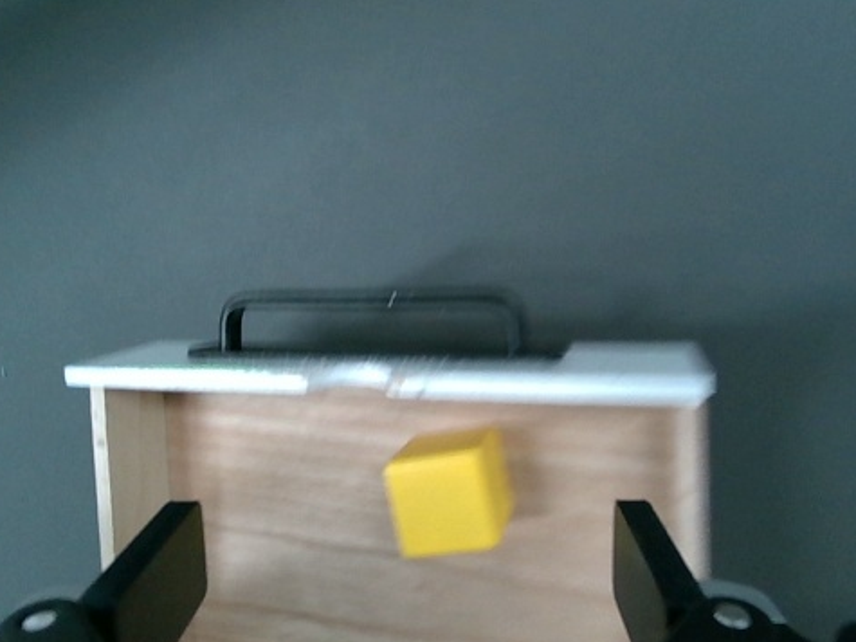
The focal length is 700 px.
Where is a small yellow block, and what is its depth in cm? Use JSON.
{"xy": [449, 493], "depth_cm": 33.2}
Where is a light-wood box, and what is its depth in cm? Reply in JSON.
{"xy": [314, 617], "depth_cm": 41.0}
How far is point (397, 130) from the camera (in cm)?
46.3
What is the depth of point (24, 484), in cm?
57.0
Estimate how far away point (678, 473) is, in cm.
34.0
